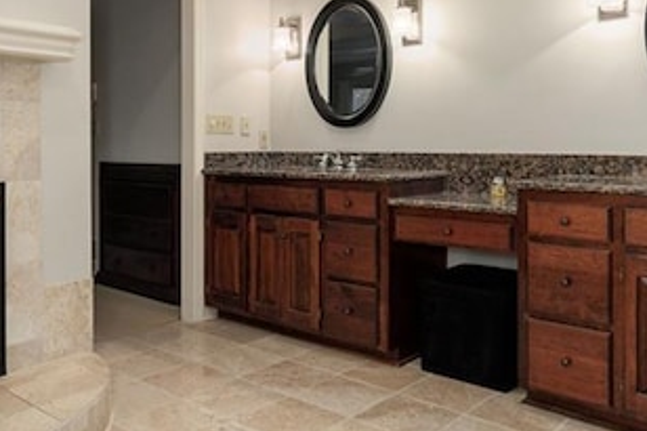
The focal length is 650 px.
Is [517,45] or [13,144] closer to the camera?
[13,144]

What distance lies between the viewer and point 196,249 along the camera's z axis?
420 centimetres

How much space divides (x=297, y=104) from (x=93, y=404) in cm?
252

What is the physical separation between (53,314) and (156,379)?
1.97 feet

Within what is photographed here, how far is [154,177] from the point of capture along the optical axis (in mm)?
4633

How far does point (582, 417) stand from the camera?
110 inches

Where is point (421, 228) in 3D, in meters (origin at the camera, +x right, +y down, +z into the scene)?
(0.48, 0.05, 3.24)

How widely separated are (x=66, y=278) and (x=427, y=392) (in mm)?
1736

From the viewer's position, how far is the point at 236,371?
3.34 meters

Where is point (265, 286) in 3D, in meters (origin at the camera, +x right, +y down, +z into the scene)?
(-0.35, 0.41, 3.90)

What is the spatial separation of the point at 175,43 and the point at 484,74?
7.45 ft

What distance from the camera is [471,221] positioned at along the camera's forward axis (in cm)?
306

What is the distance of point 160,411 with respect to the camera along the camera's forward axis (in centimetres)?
283

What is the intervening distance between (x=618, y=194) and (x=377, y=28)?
6.42ft

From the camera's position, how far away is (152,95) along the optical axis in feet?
15.4

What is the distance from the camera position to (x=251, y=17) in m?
4.37

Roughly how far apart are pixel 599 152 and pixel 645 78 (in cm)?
40

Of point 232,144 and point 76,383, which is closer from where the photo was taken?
point 76,383

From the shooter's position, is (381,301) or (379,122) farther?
(379,122)

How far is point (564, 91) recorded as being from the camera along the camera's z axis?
3.27 meters

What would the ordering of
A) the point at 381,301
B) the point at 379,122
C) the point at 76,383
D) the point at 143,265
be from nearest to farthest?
the point at 76,383 < the point at 381,301 < the point at 379,122 < the point at 143,265

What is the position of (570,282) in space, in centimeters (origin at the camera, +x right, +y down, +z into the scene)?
(100, 26, 273)

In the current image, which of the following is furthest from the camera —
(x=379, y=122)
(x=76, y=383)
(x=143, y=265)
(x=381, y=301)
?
(x=143, y=265)
